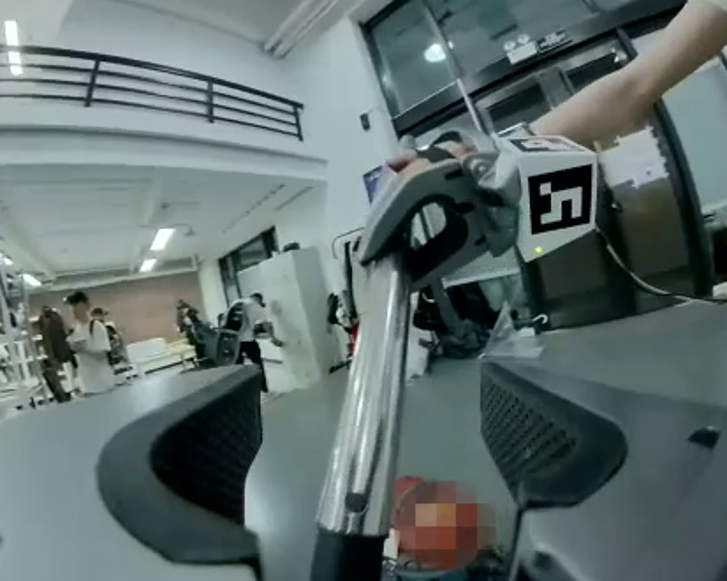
Operator: Which one is closer up, the point at column 268, row 88 or the point at column 437, row 303? Answer in a sentence.
Robot: The point at column 437, row 303 is the nearer one.
Operator: Say which is more distant from the camera: the point at column 257, row 25 or the point at column 576, row 294. Answer in a sentence.
Robot: I think the point at column 257, row 25.
Operator: Can you tell how far the point at column 569, row 344 is from the camera? Answer in a sentence.
Robot: It's about 1.99 m away.
Operator: Depth estimate for the point at column 150, row 110, please. Tell me briefly.
Robot: Around 1.85 m.
Operator: Is distance camera to the point at column 358, row 215 smaller than 2 m?
Robot: no
Operator: Measure the straight-line distance from the point at column 576, row 294 to the point at column 358, row 215. Tell me briefly.
Robot: About 2.55 m apart.
